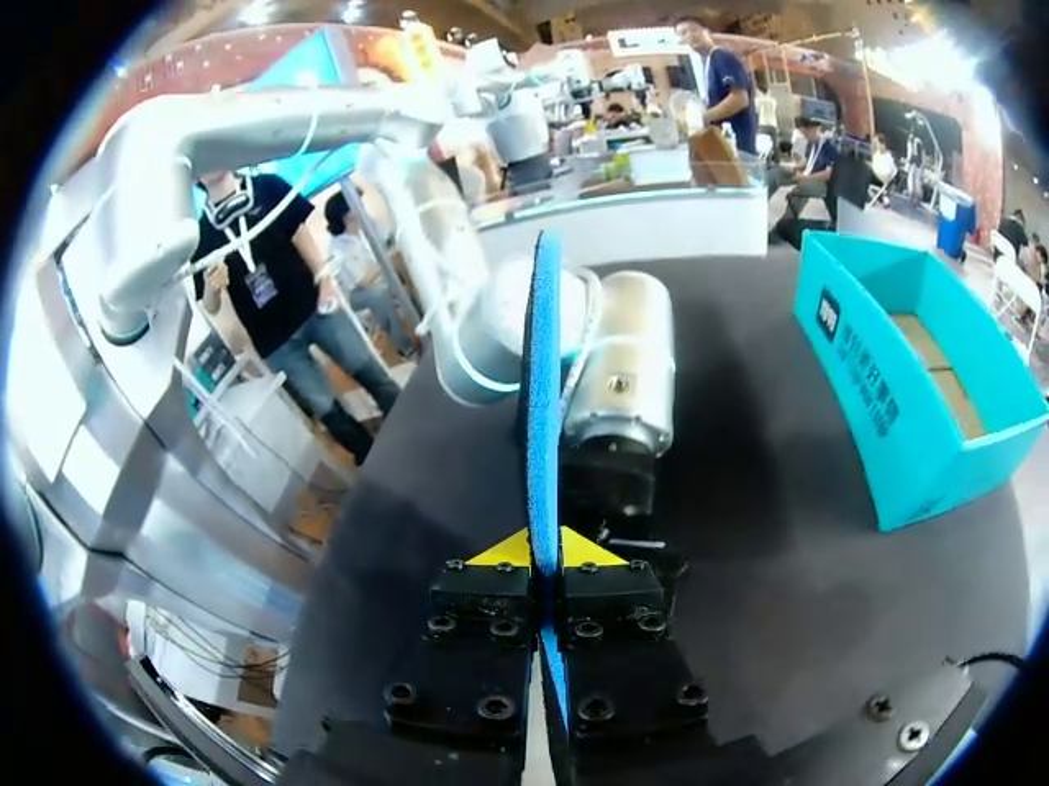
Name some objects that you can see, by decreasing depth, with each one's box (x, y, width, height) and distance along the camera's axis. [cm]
white display counter: [475, 185, 294, 82]; 97.0 cm
brown bag: [688, 128, 61, 59]; 88.1 cm
white display counter: [210, 377, 139, 158]; 87.2 cm

